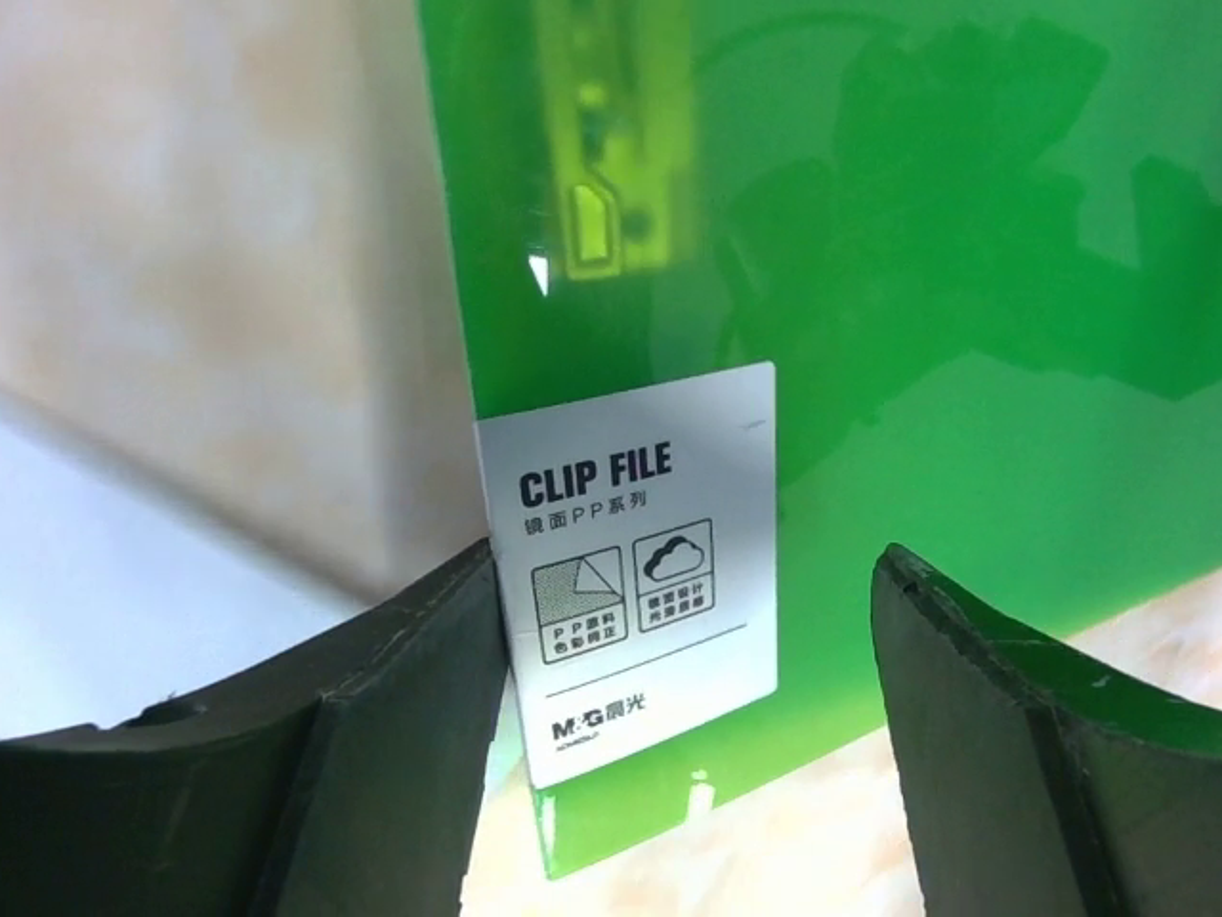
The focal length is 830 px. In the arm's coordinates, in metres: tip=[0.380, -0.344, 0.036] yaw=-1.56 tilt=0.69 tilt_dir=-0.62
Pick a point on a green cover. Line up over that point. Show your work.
Green cover: at (1014, 199)
Going straight down, the gripper lands at: (667, 546)
Offset right in the picture ≈ 0.082 m
Offset up in the picture ≈ 0.062 m
Picture right, in the arm's axes = (cos(yaw), sin(yaw)) = (cos(-1.56), sin(-1.56)) = (0.011, -1.000)
Picture up, in the arm's axes = (-sin(yaw), cos(yaw)) = (1.000, 0.011)
Move = offset right × picture right + offset up × picture up = 0.082 × (0.011, -1.000) + 0.062 × (1.000, 0.011) = (0.063, -0.081) m
Target = tip + move = (0.380, -0.344) + (0.063, -0.081) = (0.443, -0.425) m
Length of the move = √(0.063² + (-0.081)²) = 0.103 m
Lined up before the move (within 0.02 m)? 0.103 ≥ 0.02, so no
